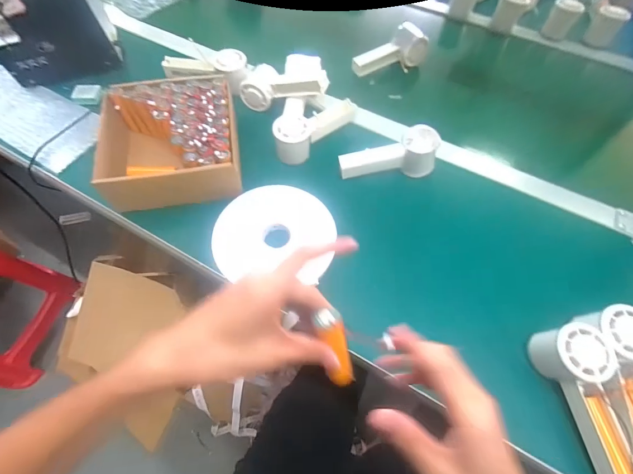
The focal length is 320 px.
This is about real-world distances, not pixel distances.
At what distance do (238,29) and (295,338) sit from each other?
1.670 meters

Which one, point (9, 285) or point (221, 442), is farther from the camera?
point (9, 285)

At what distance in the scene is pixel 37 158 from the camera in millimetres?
509

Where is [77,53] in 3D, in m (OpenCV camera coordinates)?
(-0.428, -0.328, 0.571)

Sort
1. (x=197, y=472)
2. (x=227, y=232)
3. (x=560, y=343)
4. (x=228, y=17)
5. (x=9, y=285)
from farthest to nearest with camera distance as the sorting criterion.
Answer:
(x=228, y=17) → (x=9, y=285) → (x=197, y=472) → (x=227, y=232) → (x=560, y=343)

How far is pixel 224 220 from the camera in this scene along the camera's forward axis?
44.1 cm

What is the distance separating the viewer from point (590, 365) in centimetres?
32.4

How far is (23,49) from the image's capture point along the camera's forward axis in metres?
0.536

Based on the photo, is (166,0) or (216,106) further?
(166,0)

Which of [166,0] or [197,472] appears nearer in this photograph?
[166,0]

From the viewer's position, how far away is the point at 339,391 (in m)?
0.598

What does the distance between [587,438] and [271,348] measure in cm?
35.7

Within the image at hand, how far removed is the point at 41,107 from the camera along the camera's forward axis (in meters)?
0.563

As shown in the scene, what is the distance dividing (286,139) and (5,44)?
19.74 inches

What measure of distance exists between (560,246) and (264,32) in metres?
1.500

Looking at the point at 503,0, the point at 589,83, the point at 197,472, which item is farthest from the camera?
the point at 197,472

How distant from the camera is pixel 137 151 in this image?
570 millimetres

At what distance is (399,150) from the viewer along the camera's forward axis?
0.480m

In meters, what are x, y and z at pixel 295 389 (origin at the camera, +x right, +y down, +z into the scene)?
(-0.041, 0.291, 0.609)

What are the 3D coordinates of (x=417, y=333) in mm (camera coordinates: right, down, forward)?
(219, 208, 690)

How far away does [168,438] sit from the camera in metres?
0.926

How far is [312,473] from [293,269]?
0.500m

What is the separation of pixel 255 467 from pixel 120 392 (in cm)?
45.7
